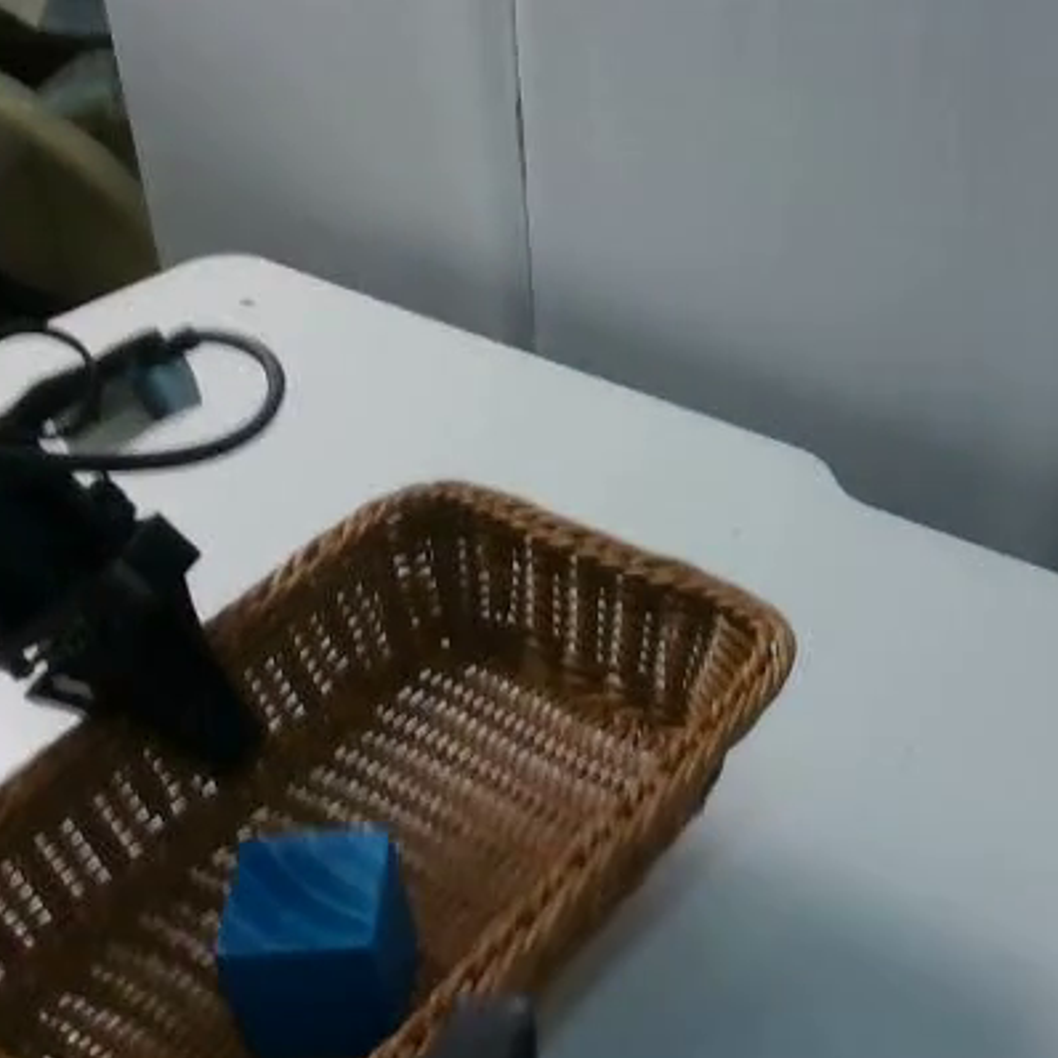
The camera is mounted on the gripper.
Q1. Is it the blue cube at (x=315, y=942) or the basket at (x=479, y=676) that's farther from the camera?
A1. The basket

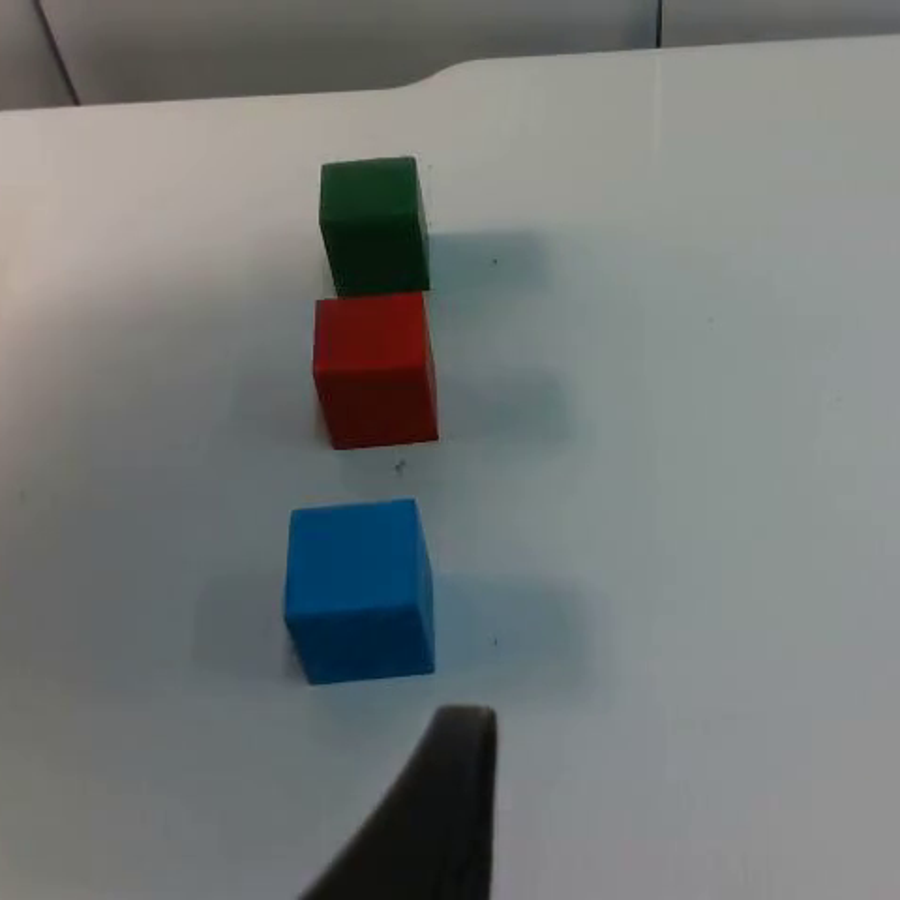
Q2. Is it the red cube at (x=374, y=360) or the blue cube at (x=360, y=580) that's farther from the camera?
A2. The red cube

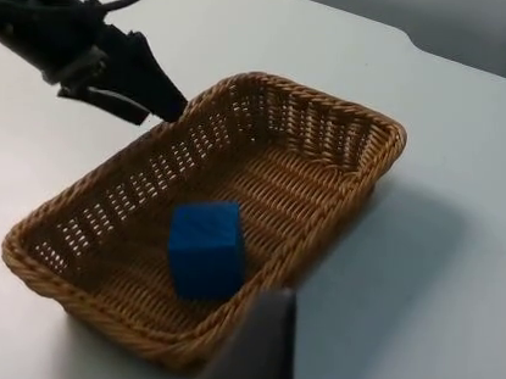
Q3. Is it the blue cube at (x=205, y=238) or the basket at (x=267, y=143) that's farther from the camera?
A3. The basket

